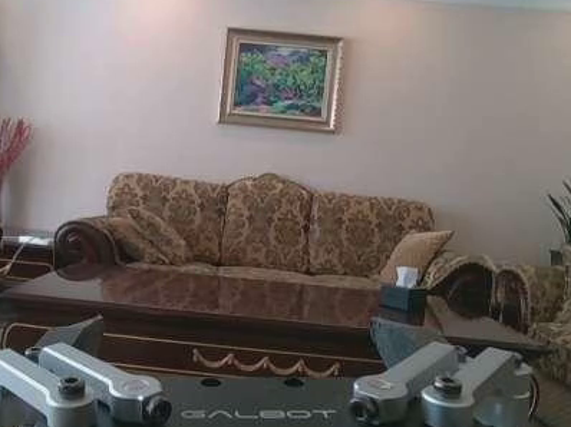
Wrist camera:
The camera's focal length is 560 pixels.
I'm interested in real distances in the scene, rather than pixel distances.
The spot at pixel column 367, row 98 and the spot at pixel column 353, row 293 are 179 cm apart.
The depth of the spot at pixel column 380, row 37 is 381 cm.
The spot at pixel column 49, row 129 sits 363 cm from the camera.
